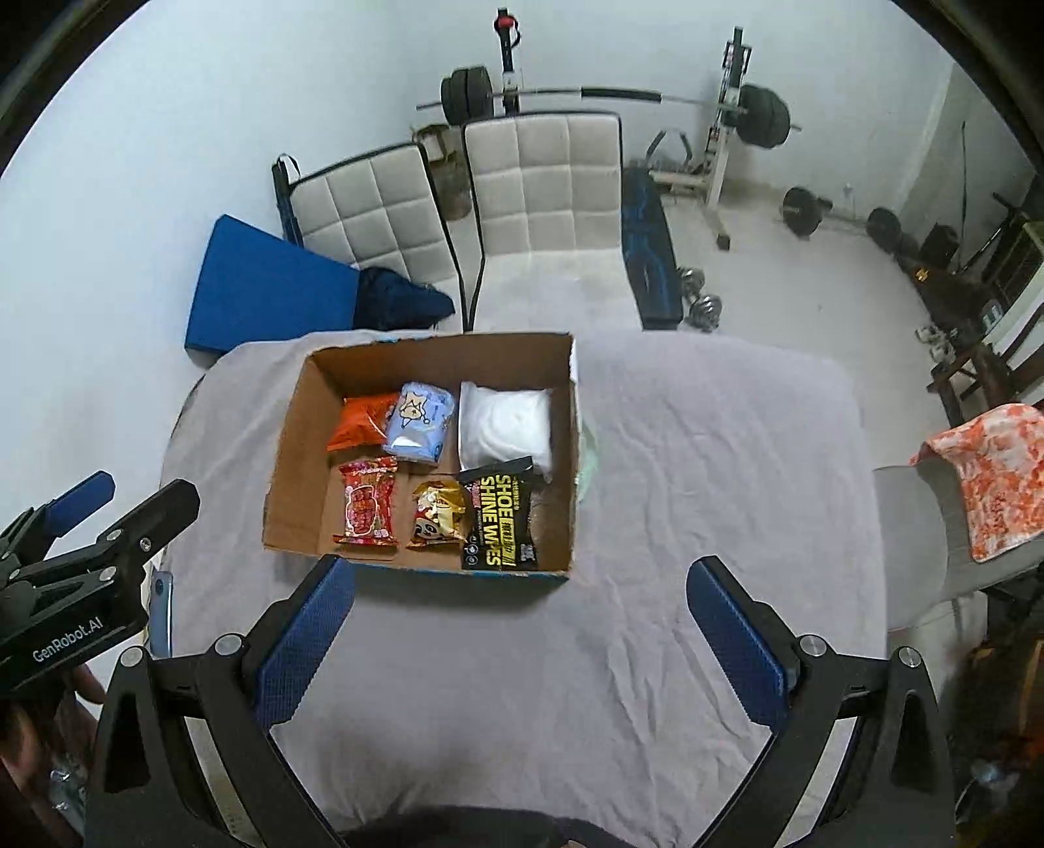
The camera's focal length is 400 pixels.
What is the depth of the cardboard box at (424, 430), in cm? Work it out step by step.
True size ≈ 26.8 cm
Edge pixels: (416, 568), (430, 338)
Apparent size = √((430 − 416)² + (568 − 338)²) = 230 px
Depth = focal length × true size / apparent size = 400 × 26.8 / 230 = 46.6 cm
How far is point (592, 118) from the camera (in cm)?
71.0
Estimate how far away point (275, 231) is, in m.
0.77
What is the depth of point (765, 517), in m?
0.42
